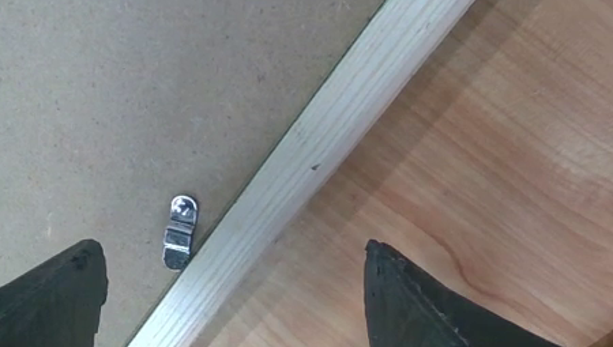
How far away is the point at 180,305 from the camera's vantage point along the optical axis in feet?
0.55

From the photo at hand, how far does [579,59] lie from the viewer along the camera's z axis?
0.488 ft

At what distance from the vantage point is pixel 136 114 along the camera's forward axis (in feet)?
0.54

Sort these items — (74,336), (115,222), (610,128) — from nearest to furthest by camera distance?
(74,336), (610,128), (115,222)

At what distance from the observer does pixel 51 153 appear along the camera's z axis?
0.565 feet

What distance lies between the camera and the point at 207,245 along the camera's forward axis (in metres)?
0.16

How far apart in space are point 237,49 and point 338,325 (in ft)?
0.29

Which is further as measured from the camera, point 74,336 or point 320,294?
point 320,294

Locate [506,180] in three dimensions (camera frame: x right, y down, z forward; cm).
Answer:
(5.2, 0.2, 16.1)

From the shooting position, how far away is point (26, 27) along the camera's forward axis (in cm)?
16.1

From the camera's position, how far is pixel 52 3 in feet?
0.52

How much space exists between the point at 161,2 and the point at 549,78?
0.10 meters

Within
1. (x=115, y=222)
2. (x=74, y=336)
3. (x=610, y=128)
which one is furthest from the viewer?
(x=115, y=222)

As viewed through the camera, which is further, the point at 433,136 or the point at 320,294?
the point at 320,294

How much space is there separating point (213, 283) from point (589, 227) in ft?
0.34

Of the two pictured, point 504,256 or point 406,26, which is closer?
point 406,26

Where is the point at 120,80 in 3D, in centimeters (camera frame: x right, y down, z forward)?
(-5.3, -2.6, 16.2)

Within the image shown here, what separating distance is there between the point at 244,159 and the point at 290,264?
0.04m

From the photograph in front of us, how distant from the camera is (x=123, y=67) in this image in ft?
0.53

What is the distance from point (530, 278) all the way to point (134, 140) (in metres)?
0.12

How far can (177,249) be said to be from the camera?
172mm

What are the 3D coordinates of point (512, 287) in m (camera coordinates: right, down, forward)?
(0.058, 0.032, 0.170)

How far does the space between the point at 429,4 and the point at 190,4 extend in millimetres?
62
